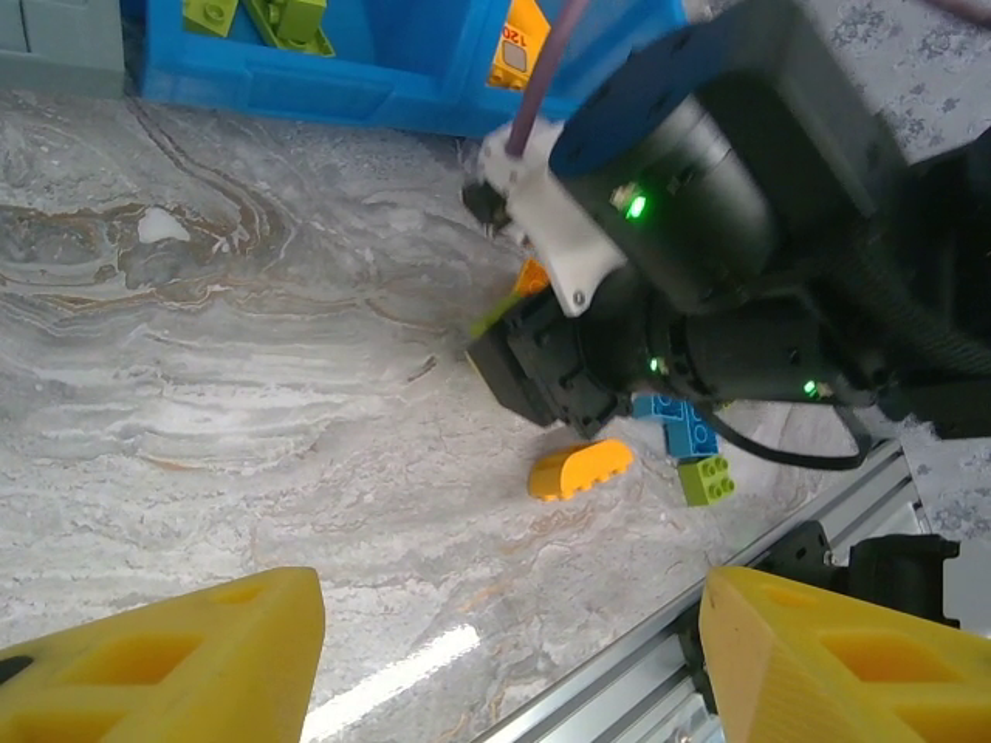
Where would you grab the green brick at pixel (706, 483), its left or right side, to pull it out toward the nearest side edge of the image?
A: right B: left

A

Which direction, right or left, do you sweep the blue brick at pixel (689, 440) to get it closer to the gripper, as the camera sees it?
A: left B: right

A

